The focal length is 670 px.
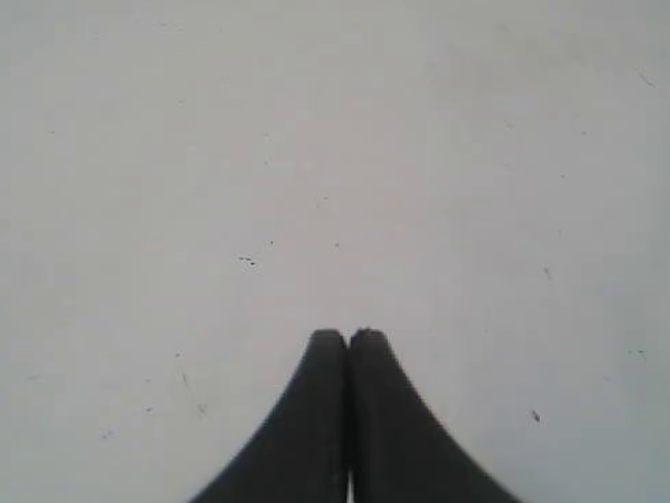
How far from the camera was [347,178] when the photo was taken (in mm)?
374

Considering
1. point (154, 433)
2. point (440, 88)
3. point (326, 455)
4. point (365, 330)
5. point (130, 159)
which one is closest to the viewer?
point (326, 455)

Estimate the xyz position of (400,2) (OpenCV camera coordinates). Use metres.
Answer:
(0.052, -0.196, 0.518)

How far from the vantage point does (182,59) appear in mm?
470

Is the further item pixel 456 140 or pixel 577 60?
pixel 577 60

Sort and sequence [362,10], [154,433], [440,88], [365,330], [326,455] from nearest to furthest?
[326,455] < [154,433] < [365,330] < [440,88] < [362,10]

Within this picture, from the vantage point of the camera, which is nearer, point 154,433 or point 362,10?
point 154,433

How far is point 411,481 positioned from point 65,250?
0.30 metres

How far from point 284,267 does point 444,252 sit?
3.10 inches

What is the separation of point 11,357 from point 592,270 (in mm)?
264

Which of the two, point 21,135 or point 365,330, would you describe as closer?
point 365,330

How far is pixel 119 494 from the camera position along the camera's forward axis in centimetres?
25.3

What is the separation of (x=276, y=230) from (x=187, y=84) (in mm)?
159

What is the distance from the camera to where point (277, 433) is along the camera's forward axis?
8.5 centimetres

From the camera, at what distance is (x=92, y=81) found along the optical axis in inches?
17.83

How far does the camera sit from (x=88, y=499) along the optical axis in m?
0.25

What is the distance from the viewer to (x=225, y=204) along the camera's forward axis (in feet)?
1.18

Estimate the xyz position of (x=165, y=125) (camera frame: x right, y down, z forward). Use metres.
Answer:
(-0.105, -0.078, 0.414)

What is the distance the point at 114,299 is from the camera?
0.32 metres

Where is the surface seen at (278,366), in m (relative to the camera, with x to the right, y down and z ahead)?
(-0.024, 0.048, 0.288)

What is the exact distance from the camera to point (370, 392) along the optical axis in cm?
9.4

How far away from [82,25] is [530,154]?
0.35 m

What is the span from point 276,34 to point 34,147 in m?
0.19
